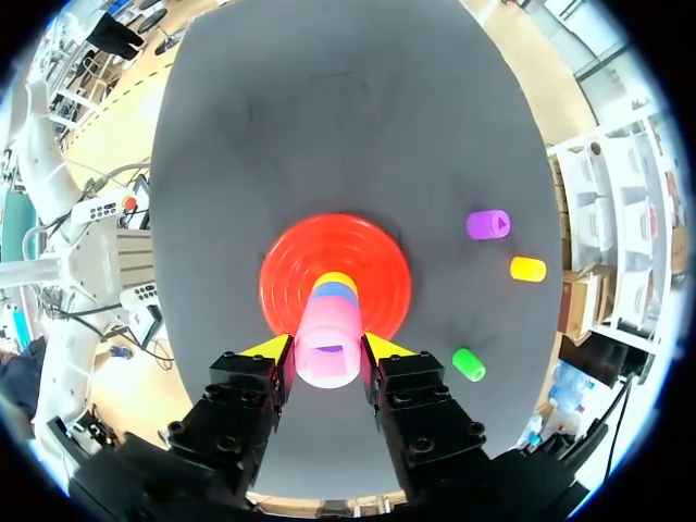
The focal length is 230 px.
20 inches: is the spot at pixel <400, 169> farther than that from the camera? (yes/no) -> no
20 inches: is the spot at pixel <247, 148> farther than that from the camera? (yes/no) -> no
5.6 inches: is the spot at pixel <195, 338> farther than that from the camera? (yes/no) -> yes
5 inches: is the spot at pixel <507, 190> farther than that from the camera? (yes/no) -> yes
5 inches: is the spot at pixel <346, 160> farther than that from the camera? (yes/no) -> yes
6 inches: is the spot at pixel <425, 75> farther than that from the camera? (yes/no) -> yes
